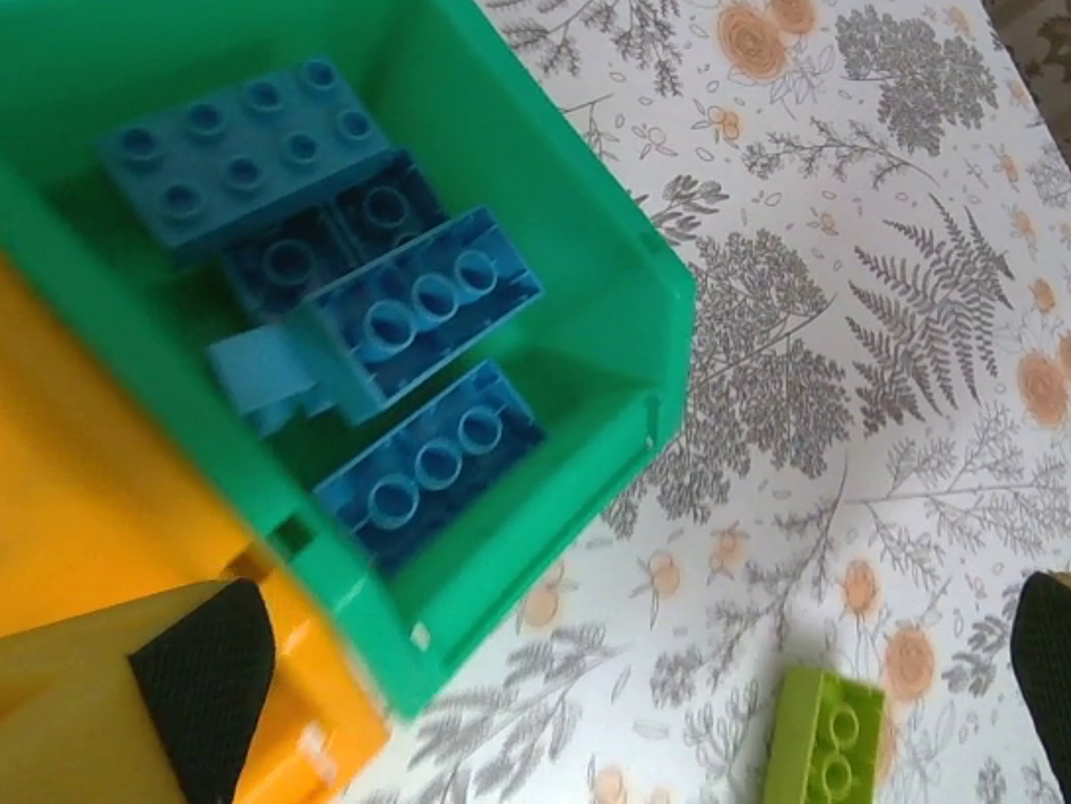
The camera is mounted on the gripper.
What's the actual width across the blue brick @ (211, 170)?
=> 3 centimeters
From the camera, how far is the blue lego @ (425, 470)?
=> 22 centimeters
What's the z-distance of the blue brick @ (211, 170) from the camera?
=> 18 centimeters
